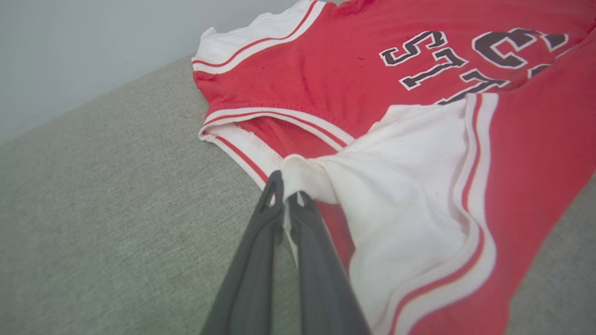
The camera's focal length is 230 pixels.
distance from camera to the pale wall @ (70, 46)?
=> 31 centimeters, roughly.
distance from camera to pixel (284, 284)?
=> 11 centimeters, roughly.
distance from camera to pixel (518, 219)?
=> 11 centimeters, roughly.
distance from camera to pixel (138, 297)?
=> 12 centimeters, roughly.
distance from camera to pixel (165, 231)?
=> 13 centimeters, roughly.
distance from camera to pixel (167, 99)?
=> 21 centimeters, roughly.
